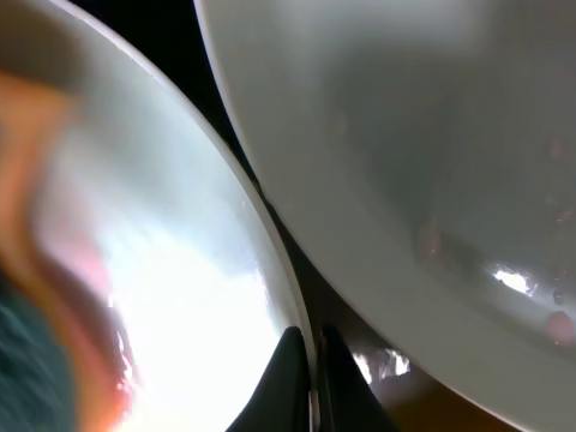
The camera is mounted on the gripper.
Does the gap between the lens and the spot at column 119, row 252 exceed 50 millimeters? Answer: Yes.
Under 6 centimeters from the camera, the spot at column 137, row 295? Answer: No.
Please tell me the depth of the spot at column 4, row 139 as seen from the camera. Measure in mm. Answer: The camera is 110 millimeters from the spot at column 4, row 139.
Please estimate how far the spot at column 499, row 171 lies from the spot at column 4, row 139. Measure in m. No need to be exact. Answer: Somewhere around 0.13 meters.
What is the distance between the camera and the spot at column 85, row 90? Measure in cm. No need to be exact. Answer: 10 centimeters or so.
